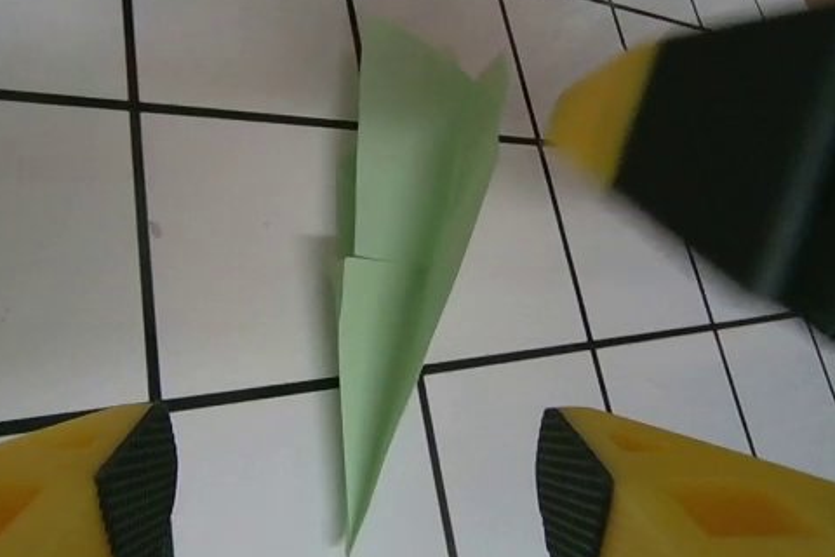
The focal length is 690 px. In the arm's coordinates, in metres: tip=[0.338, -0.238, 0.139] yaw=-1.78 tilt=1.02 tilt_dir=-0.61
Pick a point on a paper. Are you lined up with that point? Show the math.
Paper: pixel (413, 183)
Going straight down, the gripper lands at: (109, 474)
Offset right in the picture ≈ 0.107 m
Offset up in the picture ≈ 0.116 m
Picture right, in the arm's axes = (cos(yaw), sin(yaw)) = (cos(-1.78), sin(-1.78)) = (-0.208, -0.978)
Picture up, in the arm's axes = (-sin(yaw), cos(yaw)) = (0.978, -0.208)
Move = offset right × picture right + offset up × picture up = 0.107 × (-0.208, -0.978) + 0.116 × (0.978, -0.208) = (0.091, -0.129) m
New position = tip + move = (0.338, -0.238) + (0.091, -0.129) = (0.429, -0.367) m
Length of the move = √(0.091² + (-0.129)²) = 0.158 m
Lined up (within 0.02 m)? 0.158 ≥ 0.02, so no
